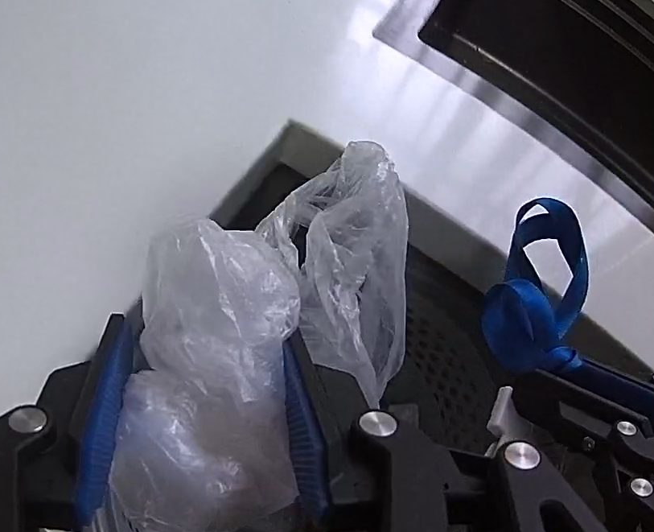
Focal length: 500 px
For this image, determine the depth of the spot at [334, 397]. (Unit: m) 0.093 m
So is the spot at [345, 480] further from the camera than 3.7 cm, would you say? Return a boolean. True
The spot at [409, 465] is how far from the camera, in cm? 7.6 cm
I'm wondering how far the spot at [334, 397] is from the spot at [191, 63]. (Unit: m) 0.211 m
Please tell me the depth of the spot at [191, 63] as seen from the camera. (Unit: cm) 24.0 cm
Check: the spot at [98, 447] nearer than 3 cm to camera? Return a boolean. False
